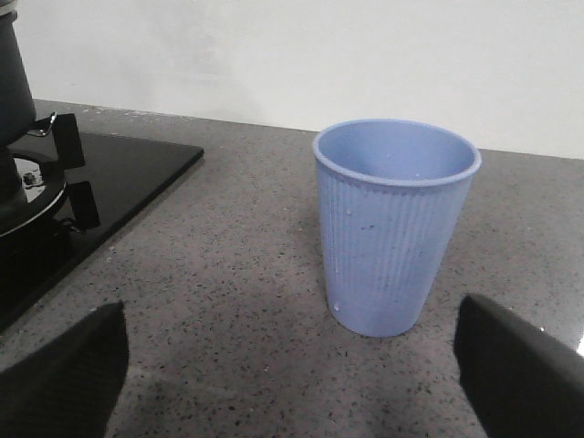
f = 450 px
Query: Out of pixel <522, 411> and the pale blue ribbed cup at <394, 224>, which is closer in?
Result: pixel <522, 411>
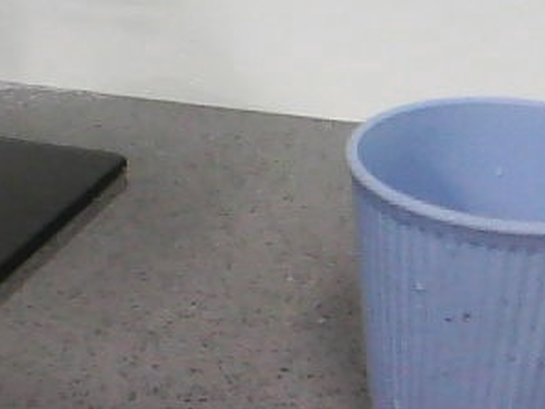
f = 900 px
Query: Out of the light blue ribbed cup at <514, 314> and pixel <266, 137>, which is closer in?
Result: light blue ribbed cup at <514, 314>
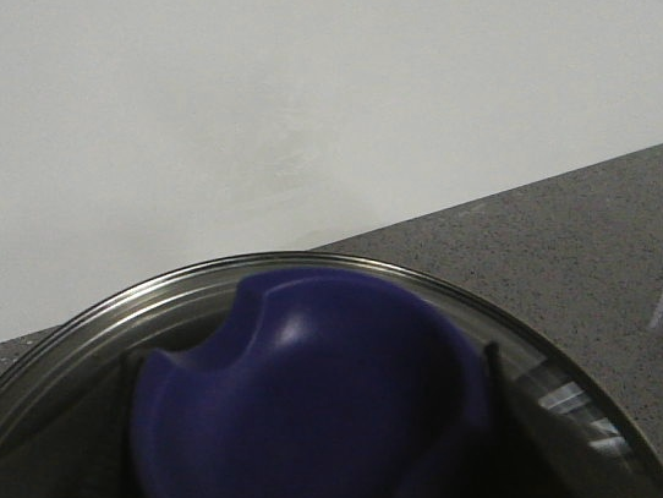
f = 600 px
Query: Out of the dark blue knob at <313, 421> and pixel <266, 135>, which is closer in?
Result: dark blue knob at <313, 421>
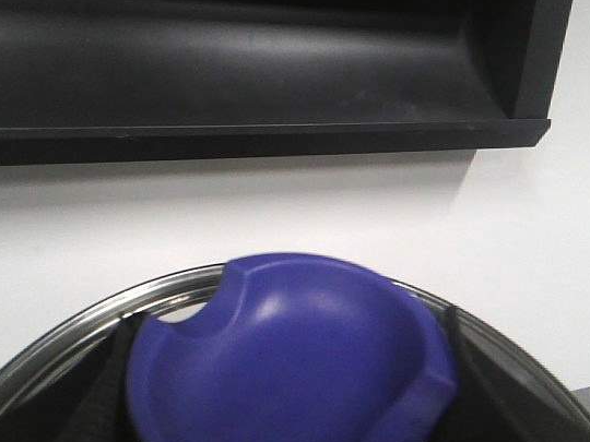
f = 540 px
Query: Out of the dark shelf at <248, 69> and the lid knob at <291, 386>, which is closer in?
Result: lid knob
